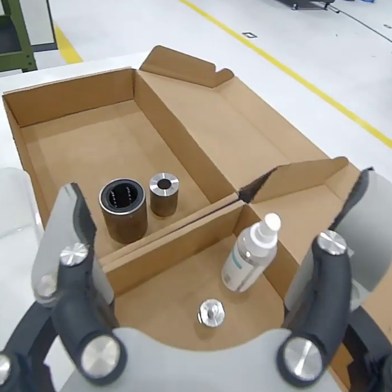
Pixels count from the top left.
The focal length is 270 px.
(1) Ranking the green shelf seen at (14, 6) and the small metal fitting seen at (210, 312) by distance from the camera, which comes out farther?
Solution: green shelf
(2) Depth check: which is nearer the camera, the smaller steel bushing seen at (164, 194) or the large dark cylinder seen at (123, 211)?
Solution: large dark cylinder
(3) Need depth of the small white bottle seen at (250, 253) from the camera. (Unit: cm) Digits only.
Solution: 25.6
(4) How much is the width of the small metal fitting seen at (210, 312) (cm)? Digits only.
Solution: 2.9
